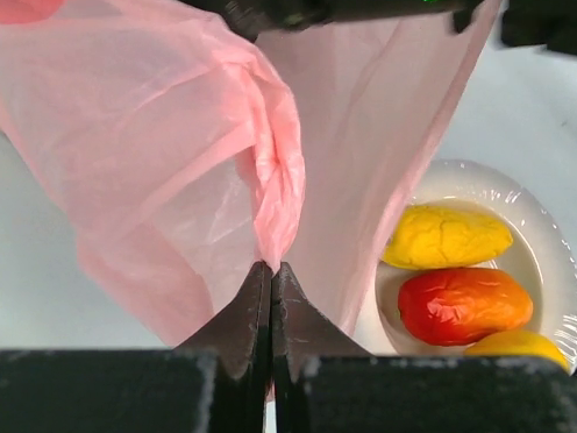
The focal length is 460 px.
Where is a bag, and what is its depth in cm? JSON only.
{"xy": [111, 57], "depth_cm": 16.0}
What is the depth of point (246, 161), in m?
0.146
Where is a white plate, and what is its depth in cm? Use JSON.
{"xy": [540, 261], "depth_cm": 36.6}
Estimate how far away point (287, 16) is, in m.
0.179
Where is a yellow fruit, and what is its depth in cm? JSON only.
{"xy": [436, 238], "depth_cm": 30.8}
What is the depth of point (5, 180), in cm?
31.5
